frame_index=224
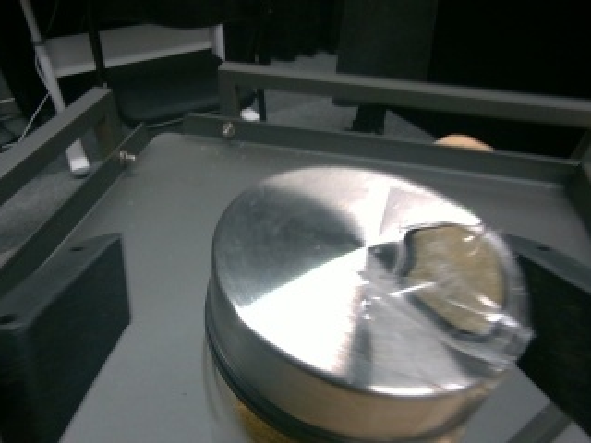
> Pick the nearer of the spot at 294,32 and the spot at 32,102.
the spot at 32,102
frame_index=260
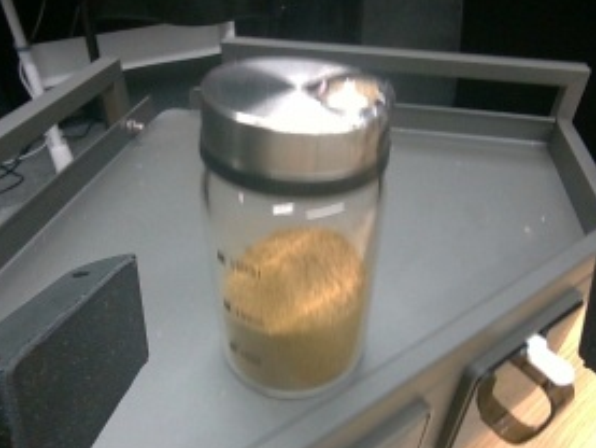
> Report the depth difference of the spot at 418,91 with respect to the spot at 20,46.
-592 millimetres
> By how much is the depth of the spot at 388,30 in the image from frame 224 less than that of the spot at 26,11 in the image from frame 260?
831 millimetres
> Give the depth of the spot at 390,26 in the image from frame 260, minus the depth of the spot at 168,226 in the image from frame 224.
852 millimetres
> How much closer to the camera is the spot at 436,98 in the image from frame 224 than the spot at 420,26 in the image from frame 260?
851 millimetres
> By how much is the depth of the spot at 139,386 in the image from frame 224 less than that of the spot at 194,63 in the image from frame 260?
1871 millimetres
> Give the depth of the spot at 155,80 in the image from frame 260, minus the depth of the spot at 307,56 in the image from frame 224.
-556 millimetres
